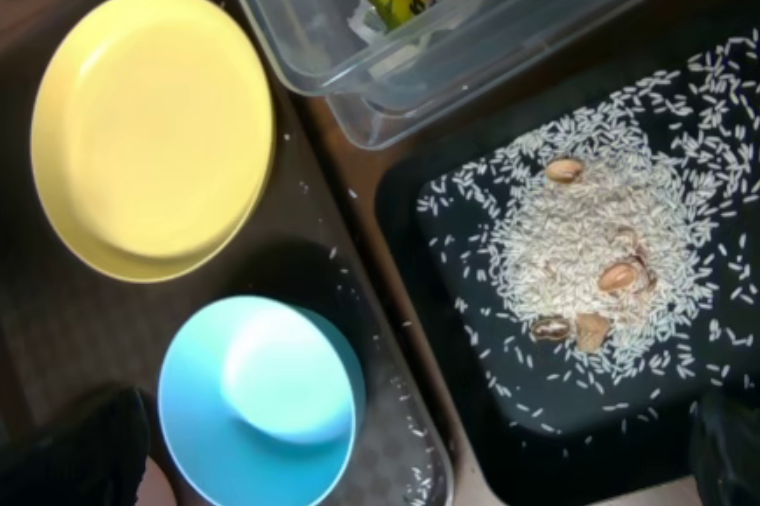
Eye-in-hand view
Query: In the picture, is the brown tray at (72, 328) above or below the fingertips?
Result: In the picture, the brown tray at (72, 328) is above the fingertips.
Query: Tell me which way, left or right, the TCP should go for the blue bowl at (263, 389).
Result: left
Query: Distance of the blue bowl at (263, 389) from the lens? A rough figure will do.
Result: About 348 millimetres from the camera.
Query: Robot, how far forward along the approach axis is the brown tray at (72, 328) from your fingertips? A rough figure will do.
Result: 257 millimetres or so.
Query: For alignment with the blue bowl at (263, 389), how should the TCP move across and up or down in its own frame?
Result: In the gripper's own frame, pointing the fingers straight at the blue bowl at (263, 389) calls for a shift of 92 millimetres left and 162 millimetres down.
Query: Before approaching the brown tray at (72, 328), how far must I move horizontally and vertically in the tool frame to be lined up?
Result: Move the gripper 239 millimetres left and 155 millimetres down.
